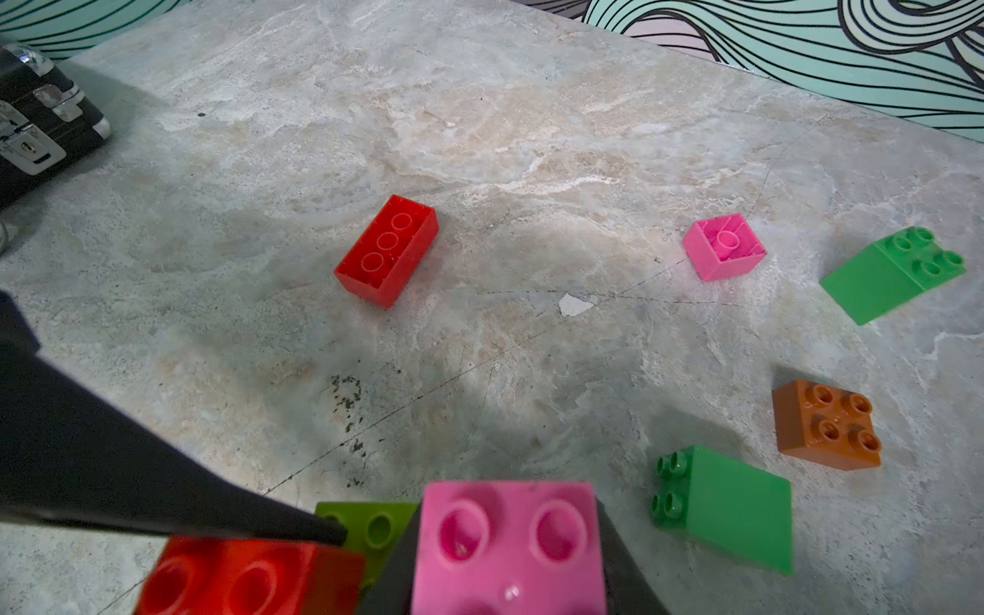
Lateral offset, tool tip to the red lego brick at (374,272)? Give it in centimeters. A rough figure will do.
Left by 7 cm
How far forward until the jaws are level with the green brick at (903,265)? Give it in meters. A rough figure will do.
0.12 m
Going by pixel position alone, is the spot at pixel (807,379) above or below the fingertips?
Above
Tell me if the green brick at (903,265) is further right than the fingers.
Yep
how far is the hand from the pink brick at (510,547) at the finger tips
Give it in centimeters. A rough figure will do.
4 cm
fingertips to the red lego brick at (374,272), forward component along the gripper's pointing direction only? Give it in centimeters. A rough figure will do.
12 cm
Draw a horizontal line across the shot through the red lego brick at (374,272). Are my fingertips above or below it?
Below
